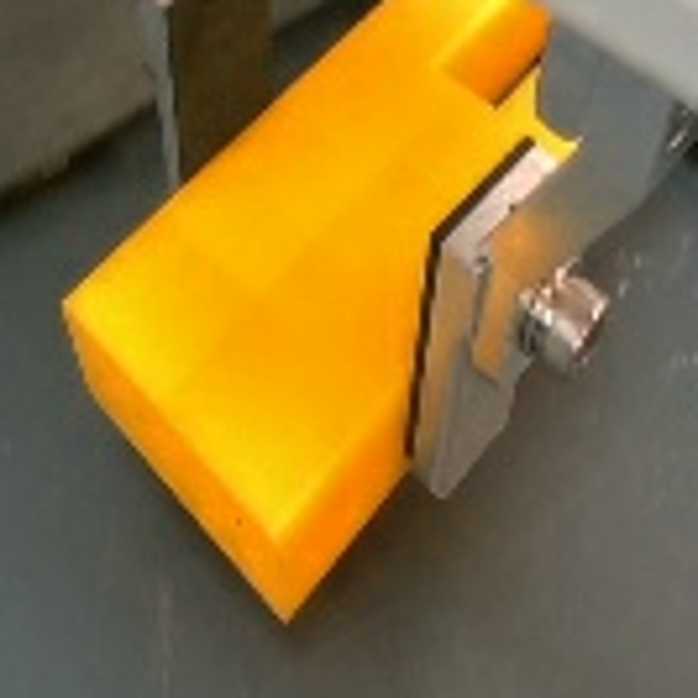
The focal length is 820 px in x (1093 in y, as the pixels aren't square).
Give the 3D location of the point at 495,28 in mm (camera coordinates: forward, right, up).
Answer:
(183, 31, 51)

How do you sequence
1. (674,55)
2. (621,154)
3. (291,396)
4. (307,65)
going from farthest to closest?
(307,65)
(291,396)
(621,154)
(674,55)

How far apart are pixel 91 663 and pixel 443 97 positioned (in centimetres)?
10.4

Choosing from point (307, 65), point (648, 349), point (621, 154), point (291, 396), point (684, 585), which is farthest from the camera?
point (307, 65)

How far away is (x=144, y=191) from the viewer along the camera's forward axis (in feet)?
0.68

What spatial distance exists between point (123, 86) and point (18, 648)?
11.5 centimetres

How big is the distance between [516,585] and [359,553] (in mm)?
30

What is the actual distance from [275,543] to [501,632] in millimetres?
50

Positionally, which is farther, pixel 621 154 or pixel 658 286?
pixel 658 286

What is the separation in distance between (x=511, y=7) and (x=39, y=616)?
0.14m

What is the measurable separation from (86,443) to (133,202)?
6.0cm

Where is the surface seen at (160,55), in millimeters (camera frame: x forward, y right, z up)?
(146, -33, 38)

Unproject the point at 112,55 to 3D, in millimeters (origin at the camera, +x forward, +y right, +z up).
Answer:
(207, -59, 55)

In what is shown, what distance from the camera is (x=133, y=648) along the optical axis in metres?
0.14

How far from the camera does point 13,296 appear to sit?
0.596ft

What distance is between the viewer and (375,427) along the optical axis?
0.430ft

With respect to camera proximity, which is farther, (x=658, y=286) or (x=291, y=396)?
(x=658, y=286)

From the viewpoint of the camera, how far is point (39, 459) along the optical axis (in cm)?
15.7

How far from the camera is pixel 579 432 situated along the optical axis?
7.00 inches

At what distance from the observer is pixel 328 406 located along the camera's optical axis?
13.1 cm

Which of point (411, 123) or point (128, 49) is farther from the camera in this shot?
point (128, 49)

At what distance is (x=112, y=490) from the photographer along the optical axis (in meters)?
0.15

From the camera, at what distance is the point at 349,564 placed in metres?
0.15
